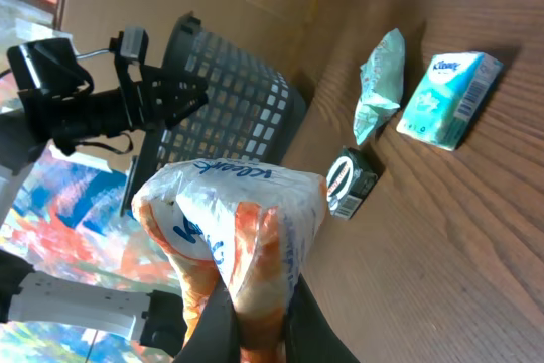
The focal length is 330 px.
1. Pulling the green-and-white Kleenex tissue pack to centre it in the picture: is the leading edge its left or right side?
left
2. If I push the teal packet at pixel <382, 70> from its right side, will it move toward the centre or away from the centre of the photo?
toward the centre
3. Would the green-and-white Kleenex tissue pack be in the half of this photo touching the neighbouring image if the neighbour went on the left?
no
